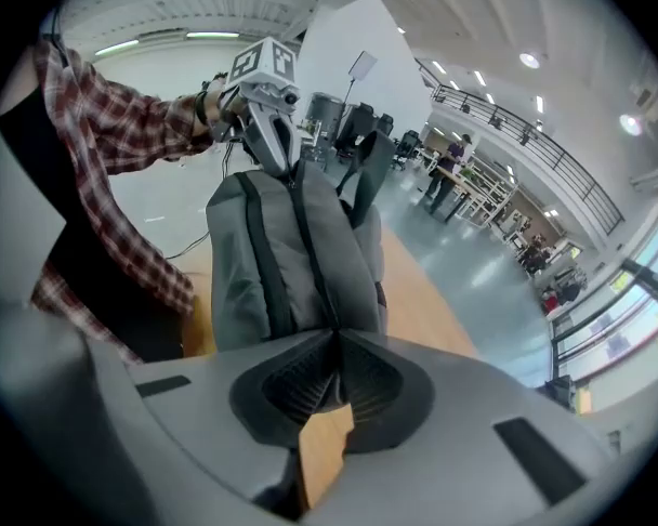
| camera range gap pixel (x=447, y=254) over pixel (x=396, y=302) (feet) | 4.9 |
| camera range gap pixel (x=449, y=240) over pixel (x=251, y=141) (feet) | 7.3 |
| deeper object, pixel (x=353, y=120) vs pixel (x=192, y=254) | pixel (x=353, y=120) |
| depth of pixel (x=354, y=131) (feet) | 8.4 |
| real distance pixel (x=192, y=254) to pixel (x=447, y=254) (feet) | 9.2 |
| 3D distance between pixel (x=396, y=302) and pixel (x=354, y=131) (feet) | 10.8 |
